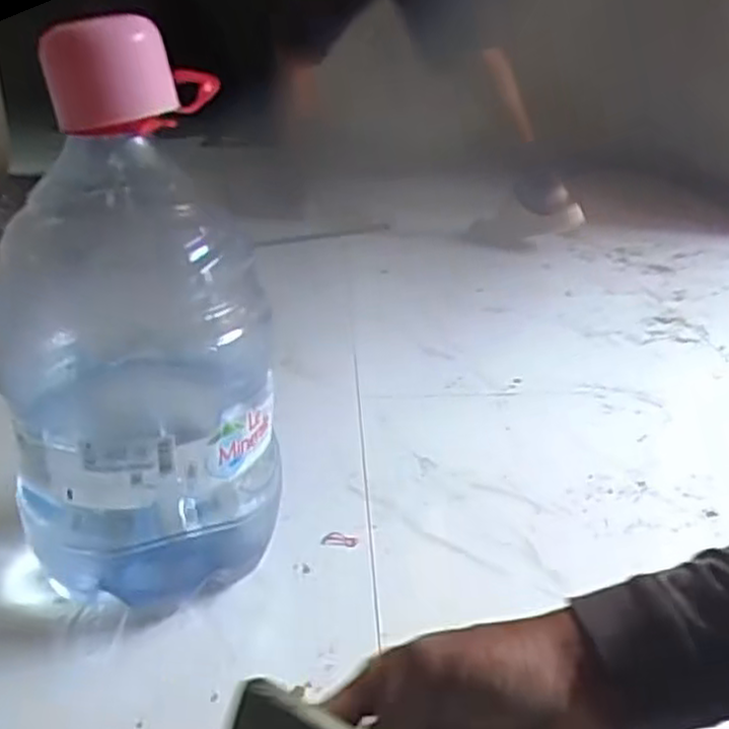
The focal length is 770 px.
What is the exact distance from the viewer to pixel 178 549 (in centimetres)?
72.1

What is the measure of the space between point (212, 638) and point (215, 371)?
0.808 ft

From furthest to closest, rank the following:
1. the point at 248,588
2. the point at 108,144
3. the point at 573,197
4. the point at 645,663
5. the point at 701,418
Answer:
the point at 573,197 > the point at 701,418 > the point at 248,588 > the point at 108,144 > the point at 645,663

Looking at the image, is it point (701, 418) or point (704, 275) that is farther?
point (704, 275)

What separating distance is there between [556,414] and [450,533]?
1.035 feet

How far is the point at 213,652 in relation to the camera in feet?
2.151

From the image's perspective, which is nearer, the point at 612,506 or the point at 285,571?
the point at 285,571

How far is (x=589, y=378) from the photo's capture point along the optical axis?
3.764 ft

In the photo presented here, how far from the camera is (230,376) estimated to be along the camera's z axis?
759mm

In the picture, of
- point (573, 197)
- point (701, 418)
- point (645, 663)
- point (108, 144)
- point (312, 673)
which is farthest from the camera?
point (573, 197)

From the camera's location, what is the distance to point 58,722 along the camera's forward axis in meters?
0.589

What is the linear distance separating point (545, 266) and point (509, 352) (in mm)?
493

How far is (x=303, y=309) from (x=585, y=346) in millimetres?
523

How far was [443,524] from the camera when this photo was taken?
2.710 feet

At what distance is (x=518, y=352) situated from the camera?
122.3 cm

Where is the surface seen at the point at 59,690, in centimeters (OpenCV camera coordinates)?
(-24.3, 26.0, 61.3)

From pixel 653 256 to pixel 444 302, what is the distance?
0.549m

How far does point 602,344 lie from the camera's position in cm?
126.9

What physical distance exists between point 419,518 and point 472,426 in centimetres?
22.4

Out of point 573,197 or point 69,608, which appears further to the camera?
point 573,197

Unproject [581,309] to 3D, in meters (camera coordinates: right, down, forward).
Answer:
(0.396, -0.100, 1.410)

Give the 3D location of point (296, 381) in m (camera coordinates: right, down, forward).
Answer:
(-0.097, 0.025, 1.108)

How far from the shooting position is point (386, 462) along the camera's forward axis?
0.933m
